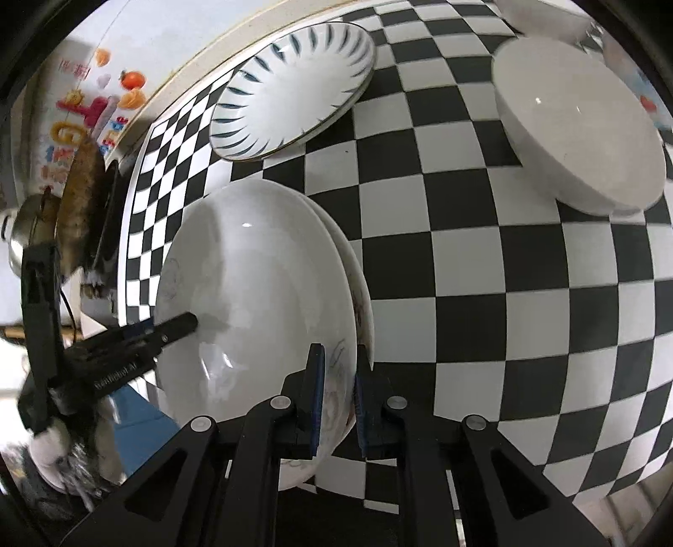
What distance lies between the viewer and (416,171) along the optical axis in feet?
0.483

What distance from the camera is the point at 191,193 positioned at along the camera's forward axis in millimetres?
253

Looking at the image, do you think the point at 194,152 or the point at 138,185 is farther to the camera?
the point at 138,185

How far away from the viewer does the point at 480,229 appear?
0.424 feet

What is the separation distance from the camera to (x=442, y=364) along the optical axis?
13.5 cm

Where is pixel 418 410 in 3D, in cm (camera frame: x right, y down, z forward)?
(2.6, 3.9, 7.1)

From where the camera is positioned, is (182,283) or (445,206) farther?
(182,283)

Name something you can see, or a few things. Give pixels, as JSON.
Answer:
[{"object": "bowl", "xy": [576, 126]}]

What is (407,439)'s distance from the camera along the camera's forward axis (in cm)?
5.9

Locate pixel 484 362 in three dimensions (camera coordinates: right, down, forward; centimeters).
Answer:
(8.4, 4.4, 12.4)

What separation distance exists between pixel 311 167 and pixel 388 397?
166mm

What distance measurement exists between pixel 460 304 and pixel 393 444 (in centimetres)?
9.4

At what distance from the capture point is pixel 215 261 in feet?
0.613

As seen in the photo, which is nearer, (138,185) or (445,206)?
(445,206)

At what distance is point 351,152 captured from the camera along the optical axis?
0.168 meters

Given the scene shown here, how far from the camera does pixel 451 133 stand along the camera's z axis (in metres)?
0.137

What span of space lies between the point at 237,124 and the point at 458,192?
8.69 inches

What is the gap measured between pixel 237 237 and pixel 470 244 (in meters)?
0.152
